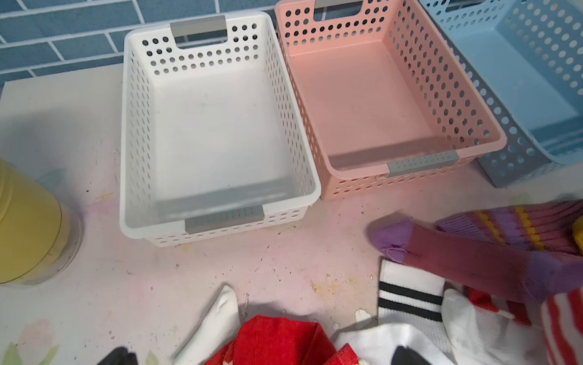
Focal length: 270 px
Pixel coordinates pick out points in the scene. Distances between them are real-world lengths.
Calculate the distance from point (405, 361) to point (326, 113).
38.2 centimetres
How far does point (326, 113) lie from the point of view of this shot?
43.6 centimetres
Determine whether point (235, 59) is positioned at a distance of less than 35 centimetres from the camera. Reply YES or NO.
NO
